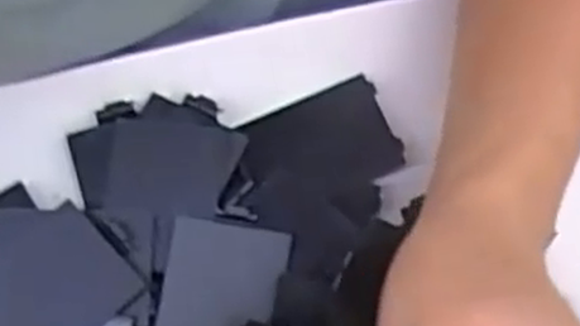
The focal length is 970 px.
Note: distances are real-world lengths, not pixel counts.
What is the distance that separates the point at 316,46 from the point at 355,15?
22 mm

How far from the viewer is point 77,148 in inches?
15.85

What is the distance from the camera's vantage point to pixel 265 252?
0.382 m

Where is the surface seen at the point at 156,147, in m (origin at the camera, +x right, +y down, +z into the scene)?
(-0.054, -0.006, 0.396)

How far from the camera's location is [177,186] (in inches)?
15.38

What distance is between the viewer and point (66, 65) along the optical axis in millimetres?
427

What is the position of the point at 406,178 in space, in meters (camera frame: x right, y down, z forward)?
(0.047, 0.006, 0.395)

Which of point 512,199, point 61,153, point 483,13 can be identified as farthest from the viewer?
point 61,153

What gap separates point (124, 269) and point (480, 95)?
154 mm

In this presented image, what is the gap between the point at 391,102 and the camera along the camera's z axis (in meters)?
0.406

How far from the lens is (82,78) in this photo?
423 mm

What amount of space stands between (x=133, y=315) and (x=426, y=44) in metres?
0.163

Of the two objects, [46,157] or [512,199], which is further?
[46,157]

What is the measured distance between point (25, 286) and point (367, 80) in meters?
0.161

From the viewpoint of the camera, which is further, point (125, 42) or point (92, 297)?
point (125, 42)

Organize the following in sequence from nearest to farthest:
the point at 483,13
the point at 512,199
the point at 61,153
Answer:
the point at 512,199, the point at 483,13, the point at 61,153

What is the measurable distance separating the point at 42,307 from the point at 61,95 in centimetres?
9.7

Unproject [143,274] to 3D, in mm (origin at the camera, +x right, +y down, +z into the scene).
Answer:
(-57, 43, 382)

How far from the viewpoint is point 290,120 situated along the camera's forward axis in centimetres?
40.7

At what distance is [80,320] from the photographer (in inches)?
14.82

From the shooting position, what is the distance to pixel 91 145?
0.401 m

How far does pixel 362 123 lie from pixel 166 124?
81mm
